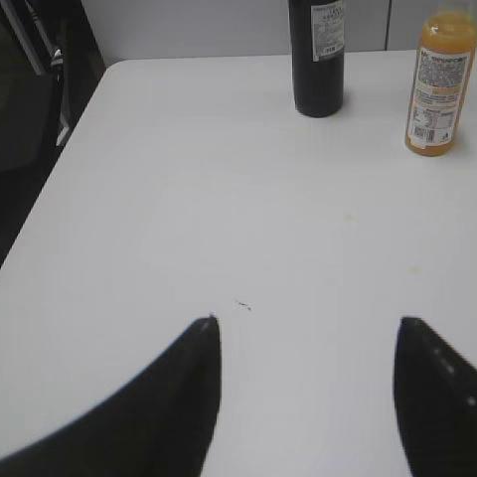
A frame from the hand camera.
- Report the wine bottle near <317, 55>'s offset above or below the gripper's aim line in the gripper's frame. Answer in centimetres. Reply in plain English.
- In the gripper frame, the vertical correction needed to align with the wine bottle near <317, 55> is 6 centimetres up.
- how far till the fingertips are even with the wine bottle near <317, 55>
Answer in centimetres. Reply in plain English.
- Ignoring sideways offset, the wine bottle near <317, 55> is ahead of the fingertips along the gripper's pointing direction by 44 centimetres.
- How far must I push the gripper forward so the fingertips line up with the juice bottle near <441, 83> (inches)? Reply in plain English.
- Only counting the approach direction, the juice bottle near <441, 83> is forward of the fingertip plane by 14 inches.
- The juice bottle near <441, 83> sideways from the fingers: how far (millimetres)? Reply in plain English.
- The lateral move that lines the hand up with the juice bottle near <441, 83> is 126 millimetres to the right.
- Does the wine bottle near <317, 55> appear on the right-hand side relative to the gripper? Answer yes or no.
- yes
